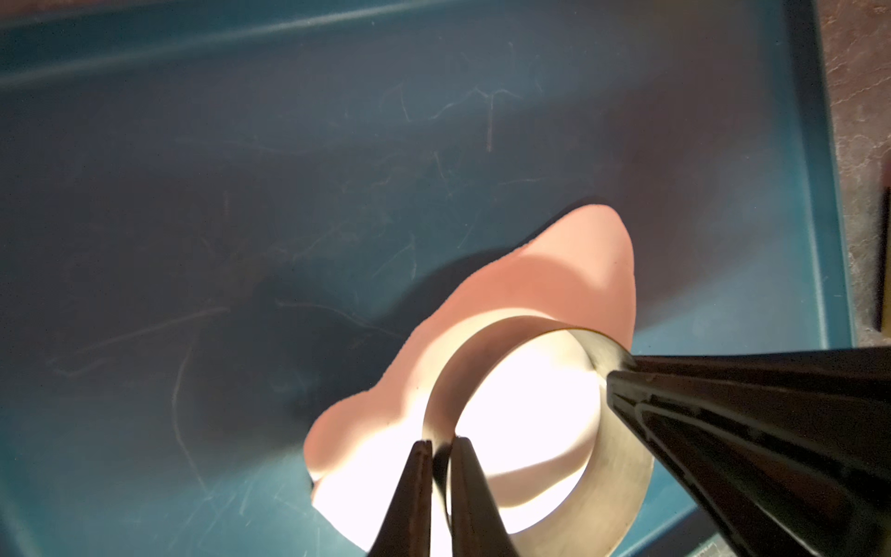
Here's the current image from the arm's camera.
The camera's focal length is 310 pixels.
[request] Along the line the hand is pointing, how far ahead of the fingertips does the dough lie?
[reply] 3.0 centimeters.
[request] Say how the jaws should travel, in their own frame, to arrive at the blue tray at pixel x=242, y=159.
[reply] Left: 6.6 centimeters / up: 7.4 centimeters / forward: 4.6 centimeters.
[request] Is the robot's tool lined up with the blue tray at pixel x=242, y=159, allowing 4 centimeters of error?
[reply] Nope.
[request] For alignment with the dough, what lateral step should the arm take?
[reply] Right: 3.7 centimeters.
